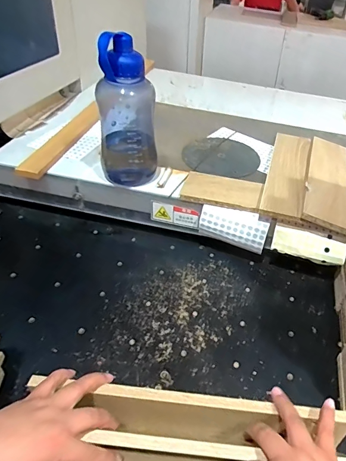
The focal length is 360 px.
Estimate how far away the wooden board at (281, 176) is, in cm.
78.7
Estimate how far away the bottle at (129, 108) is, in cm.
66.8
